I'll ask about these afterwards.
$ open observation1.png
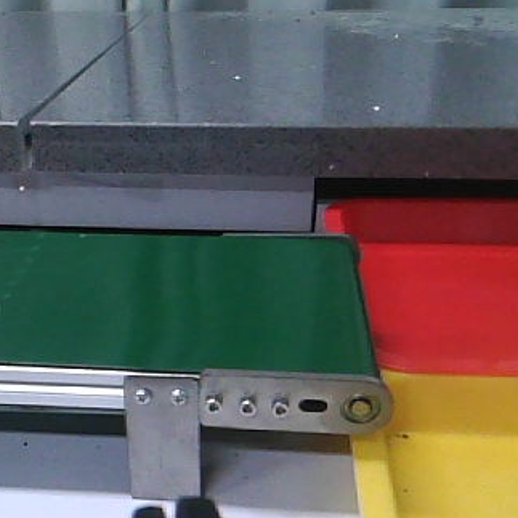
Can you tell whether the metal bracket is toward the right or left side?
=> Left
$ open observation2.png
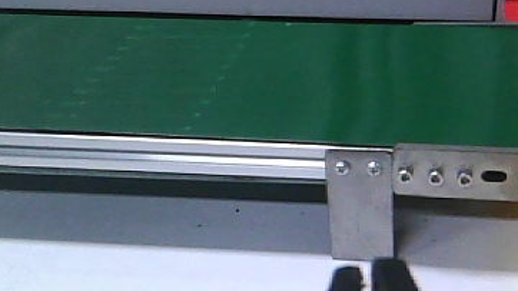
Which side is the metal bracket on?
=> Right
